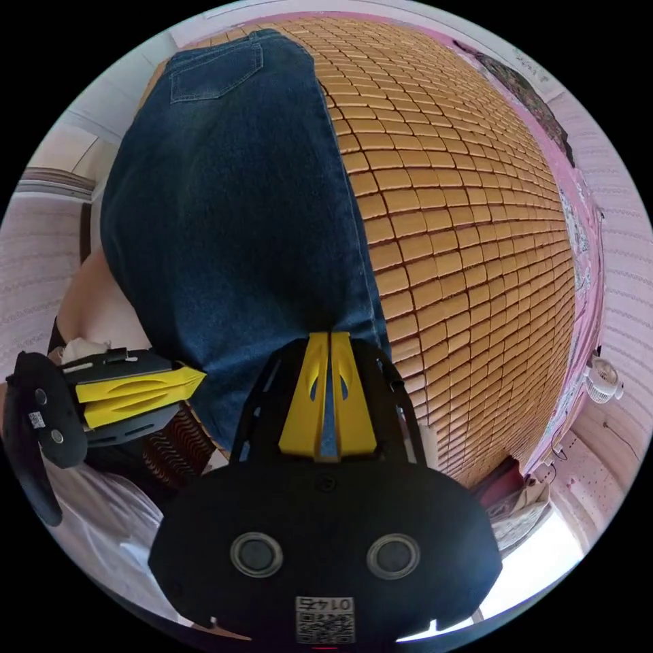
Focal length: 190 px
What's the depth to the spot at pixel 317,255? Roughly 120 millimeters.
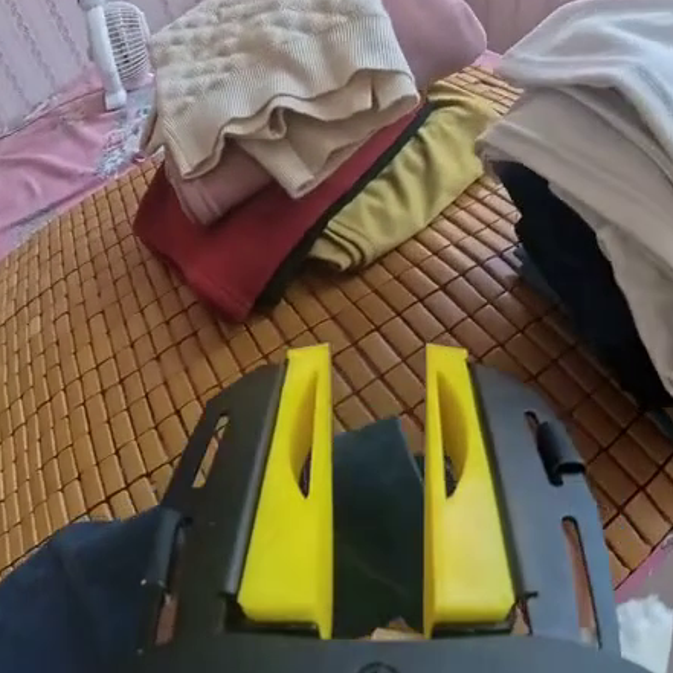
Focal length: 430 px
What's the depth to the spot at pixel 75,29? Roughly 1200 millimeters.
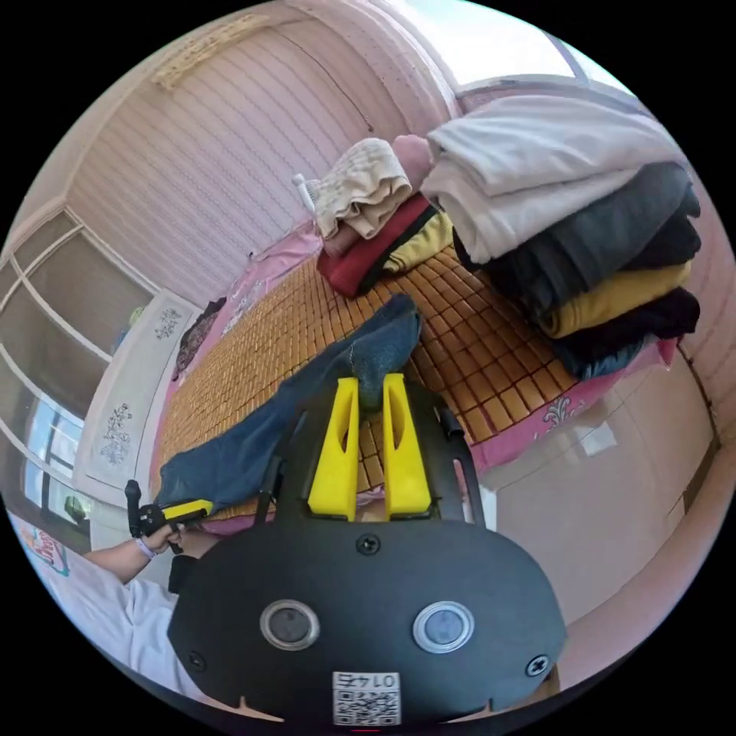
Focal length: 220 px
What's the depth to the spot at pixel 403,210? Roughly 351 millimeters.
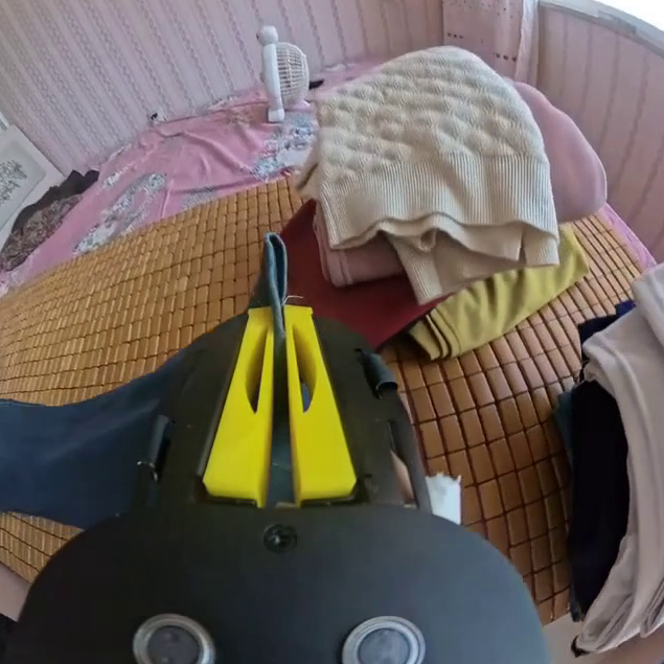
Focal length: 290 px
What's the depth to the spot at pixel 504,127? Roughly 199 millimeters.
